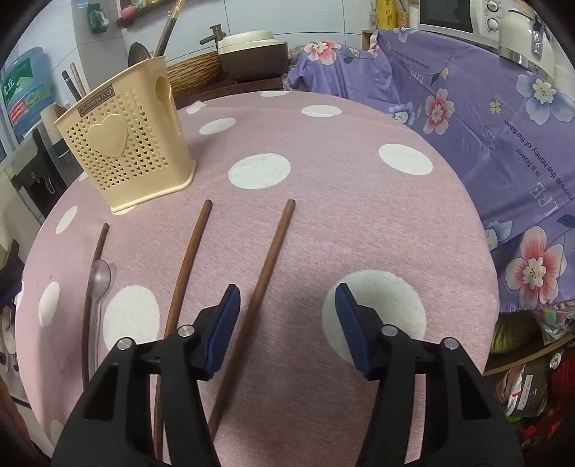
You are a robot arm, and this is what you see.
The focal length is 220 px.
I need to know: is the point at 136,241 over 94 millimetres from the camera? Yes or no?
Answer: yes
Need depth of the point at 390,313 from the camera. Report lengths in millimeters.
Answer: 123 millimetres
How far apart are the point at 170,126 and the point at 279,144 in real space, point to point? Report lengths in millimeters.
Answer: 137 millimetres
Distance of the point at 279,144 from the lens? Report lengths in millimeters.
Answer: 269 millimetres
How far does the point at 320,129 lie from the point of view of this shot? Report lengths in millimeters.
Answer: 291 millimetres
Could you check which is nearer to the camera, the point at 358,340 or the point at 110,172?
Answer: the point at 358,340
